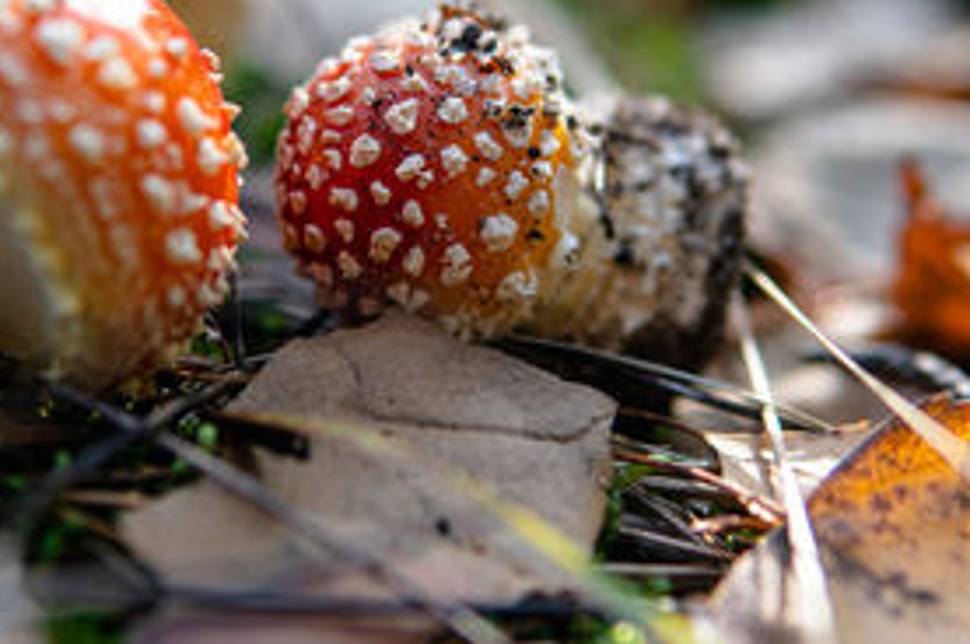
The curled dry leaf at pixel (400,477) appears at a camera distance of 18.2 centimeters.
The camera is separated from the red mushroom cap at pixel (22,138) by 17.6 centimeters.
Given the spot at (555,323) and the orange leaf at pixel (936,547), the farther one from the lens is the spot at (555,323).
